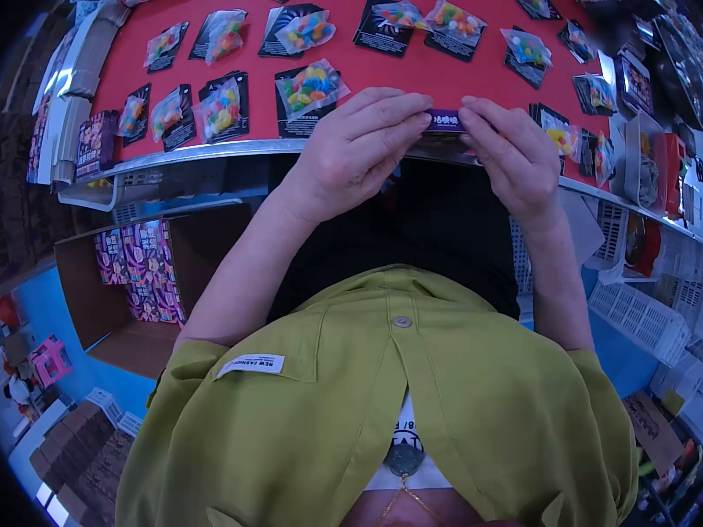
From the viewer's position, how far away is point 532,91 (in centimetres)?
22.9

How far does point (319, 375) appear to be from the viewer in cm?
16.0

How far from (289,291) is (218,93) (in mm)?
263

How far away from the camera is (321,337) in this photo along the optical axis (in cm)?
17.9

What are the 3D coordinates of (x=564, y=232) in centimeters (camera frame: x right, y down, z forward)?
(20.5, -3.1, 20.0)

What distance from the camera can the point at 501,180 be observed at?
0.606 feet

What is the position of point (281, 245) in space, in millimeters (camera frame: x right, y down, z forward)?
(-61, -16, 230)

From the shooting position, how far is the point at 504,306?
34.2cm

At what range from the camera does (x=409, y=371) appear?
6.26 inches

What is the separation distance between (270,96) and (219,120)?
0.066 meters

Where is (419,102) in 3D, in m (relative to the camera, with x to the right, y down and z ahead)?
(0.046, -0.113, 0.162)

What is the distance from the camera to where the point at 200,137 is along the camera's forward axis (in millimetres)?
273

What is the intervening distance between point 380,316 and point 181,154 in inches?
11.99

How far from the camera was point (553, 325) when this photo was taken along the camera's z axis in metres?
0.230

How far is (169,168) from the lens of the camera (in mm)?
614
